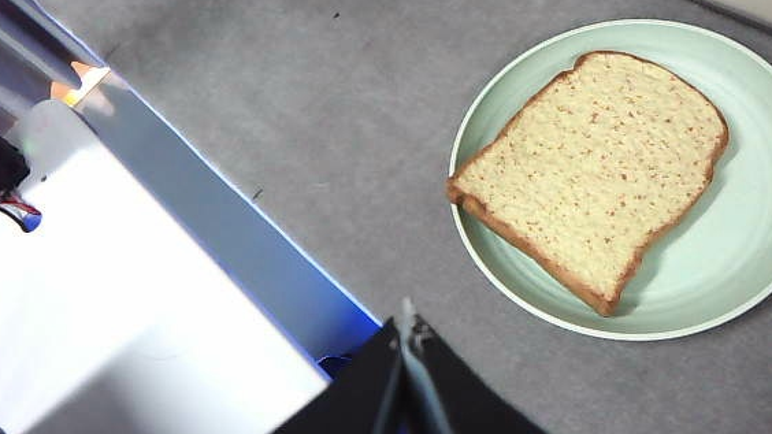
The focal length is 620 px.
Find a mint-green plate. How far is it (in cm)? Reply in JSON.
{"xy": [743, 236], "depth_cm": 33.7}
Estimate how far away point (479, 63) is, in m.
0.429
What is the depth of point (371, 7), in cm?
47.5
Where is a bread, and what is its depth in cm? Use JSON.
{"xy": [607, 156], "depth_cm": 35.2}
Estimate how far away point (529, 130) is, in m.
0.366
